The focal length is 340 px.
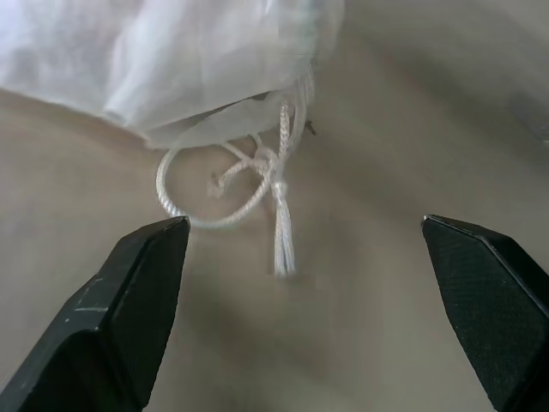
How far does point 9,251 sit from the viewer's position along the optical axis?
0.092 metres

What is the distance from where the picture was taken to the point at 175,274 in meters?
0.084

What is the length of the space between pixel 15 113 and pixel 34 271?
0.055 meters

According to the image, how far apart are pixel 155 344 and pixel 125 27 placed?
83mm

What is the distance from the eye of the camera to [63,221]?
0.101m

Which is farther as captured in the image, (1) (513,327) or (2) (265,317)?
(2) (265,317)

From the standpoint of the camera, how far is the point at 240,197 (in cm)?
12.9

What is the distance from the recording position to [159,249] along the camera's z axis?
0.076 m

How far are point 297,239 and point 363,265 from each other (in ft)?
0.092

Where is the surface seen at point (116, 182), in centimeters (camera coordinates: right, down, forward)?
(-5.3, -0.8, 11.3)

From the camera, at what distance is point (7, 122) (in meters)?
0.107

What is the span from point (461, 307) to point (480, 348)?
11 mm

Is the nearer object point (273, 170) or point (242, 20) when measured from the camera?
point (242, 20)

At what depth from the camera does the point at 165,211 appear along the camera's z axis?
0.379 feet

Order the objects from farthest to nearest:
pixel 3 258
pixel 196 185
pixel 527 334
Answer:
pixel 196 185 → pixel 3 258 → pixel 527 334

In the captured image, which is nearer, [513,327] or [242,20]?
[513,327]

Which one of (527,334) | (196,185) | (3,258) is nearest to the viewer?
(527,334)

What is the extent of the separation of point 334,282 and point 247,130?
6.8cm

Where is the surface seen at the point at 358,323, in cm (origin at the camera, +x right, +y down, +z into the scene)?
(3.0, 4.2, 12.0)

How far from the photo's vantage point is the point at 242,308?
0.354 ft

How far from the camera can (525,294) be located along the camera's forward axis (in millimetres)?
62

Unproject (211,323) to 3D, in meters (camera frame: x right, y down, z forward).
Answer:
(-0.019, 0.035, 0.100)
